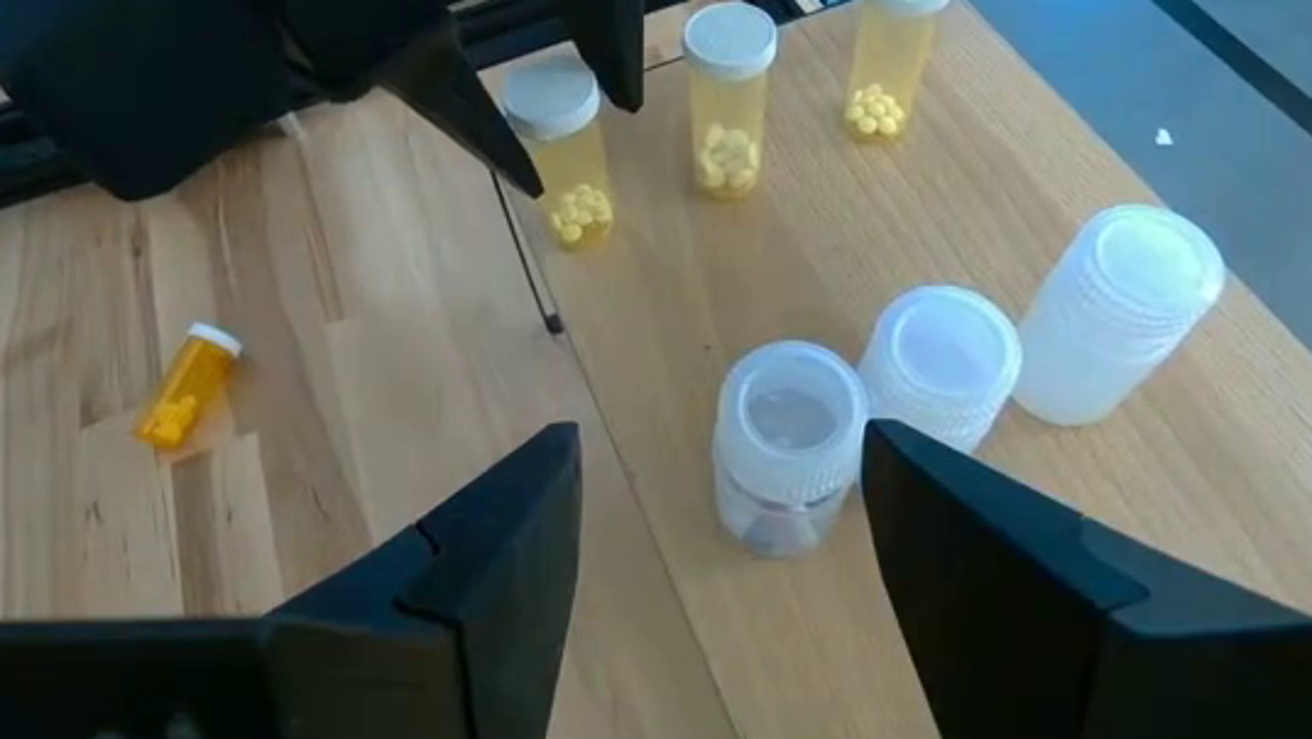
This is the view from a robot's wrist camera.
Grasp planning: width of the white cap @ (728, 35)?
about 2.6 cm
Say the depth of the white cap @ (728, 35).
about 22.6 cm
